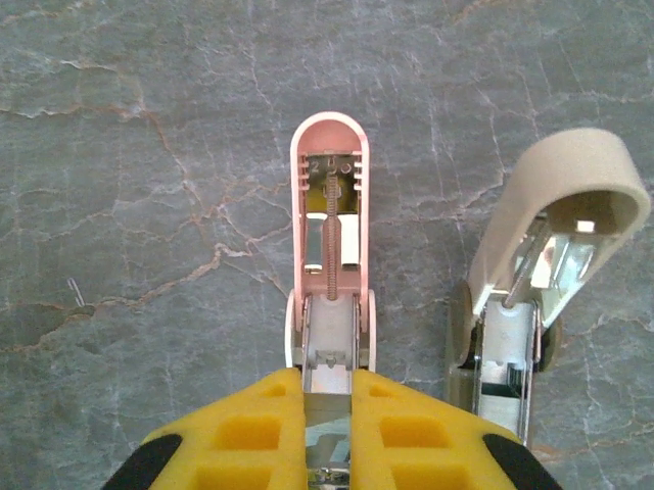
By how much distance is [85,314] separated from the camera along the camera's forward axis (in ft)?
0.502

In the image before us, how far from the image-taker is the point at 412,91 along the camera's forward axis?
0.146 m

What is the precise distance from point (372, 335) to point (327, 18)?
11.9 centimetres

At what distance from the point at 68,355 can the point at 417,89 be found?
16.6 cm

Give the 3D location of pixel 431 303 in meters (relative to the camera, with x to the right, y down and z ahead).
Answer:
(0.035, 0.022, 0.140)

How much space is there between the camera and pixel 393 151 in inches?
5.73

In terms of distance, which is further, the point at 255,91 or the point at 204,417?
the point at 255,91

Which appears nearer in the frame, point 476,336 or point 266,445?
point 266,445

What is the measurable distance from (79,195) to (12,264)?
0.039 metres

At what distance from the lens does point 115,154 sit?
0.514ft

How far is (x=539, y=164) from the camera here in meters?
0.079

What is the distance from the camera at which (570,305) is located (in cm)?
13.5

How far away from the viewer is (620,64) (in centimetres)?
14.0

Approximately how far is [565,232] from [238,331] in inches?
4.37

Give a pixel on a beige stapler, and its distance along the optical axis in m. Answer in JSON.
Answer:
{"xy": [557, 189], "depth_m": 0.073}

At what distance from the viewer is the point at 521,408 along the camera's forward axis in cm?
11.9

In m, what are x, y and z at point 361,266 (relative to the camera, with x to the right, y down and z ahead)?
(0.009, 0.007, 0.118)

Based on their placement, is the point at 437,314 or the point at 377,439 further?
the point at 437,314

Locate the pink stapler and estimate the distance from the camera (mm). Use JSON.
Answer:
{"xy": [329, 138], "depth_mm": 111}
